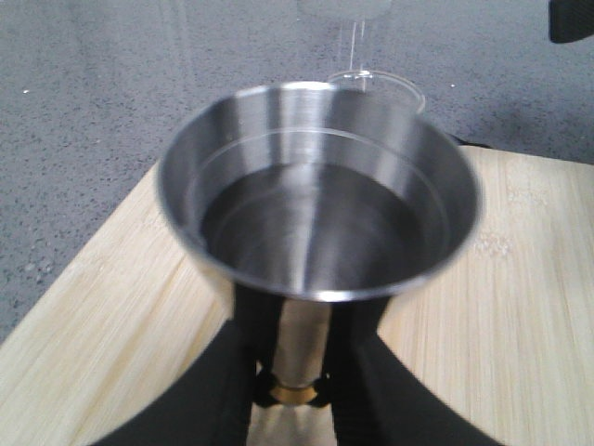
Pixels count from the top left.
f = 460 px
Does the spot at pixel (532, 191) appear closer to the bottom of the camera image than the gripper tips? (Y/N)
N.
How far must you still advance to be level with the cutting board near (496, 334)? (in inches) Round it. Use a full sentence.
Projected onto the approach axis, the distance from the fingertips to the cutting board comes to 2 inches.
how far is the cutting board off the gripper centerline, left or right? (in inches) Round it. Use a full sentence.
The left/right gap between the gripper fingers and the cutting board measures 3 inches right.
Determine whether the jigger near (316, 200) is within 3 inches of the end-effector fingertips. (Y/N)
Y
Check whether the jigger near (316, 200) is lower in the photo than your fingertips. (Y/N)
N.
